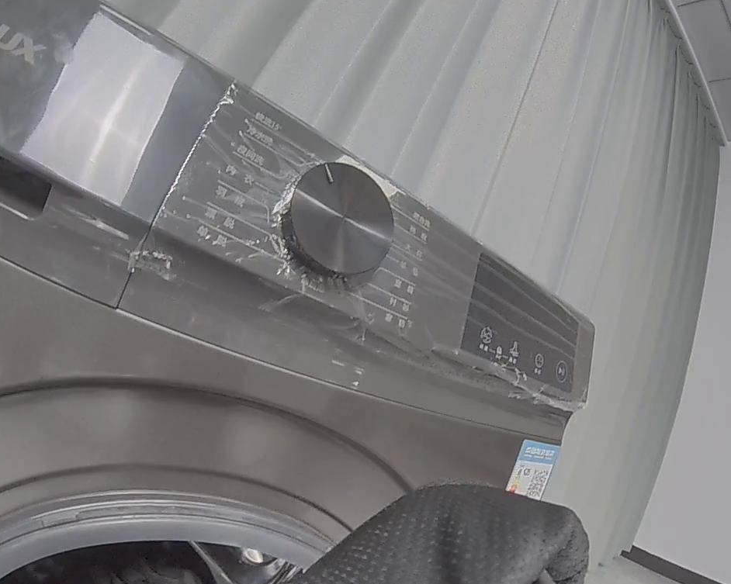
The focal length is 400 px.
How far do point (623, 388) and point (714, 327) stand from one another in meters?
1.09

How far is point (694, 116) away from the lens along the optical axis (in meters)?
1.77

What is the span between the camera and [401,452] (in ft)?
0.84

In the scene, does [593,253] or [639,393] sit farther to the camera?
[639,393]

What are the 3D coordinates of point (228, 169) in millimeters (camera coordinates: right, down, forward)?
(-67, -58, 191)

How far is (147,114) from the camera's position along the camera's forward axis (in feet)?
0.56

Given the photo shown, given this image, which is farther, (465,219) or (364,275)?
(465,219)

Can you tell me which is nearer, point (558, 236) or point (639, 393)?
point (558, 236)

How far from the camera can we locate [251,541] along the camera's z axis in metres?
0.21

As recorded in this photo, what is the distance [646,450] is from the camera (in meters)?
1.61

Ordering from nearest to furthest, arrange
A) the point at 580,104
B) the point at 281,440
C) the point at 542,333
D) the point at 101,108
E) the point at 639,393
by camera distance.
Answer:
the point at 101,108
the point at 281,440
the point at 542,333
the point at 580,104
the point at 639,393

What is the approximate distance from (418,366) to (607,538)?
6.587 ft

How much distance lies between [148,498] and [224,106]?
20.3 centimetres

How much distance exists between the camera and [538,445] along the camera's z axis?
0.33 m

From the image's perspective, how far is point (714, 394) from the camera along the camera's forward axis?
65.97 inches

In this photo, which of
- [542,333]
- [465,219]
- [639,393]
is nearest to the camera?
[542,333]

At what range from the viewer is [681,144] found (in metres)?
1.63

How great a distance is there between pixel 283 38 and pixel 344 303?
0.69 m

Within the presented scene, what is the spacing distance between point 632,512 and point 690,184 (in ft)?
5.97

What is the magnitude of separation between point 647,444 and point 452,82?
1879mm

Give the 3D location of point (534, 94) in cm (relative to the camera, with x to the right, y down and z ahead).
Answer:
(45.5, -56.5, 99.7)

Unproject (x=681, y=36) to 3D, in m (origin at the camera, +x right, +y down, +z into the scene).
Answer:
(1.708, -1.480, 1.583)

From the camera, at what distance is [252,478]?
0.22m
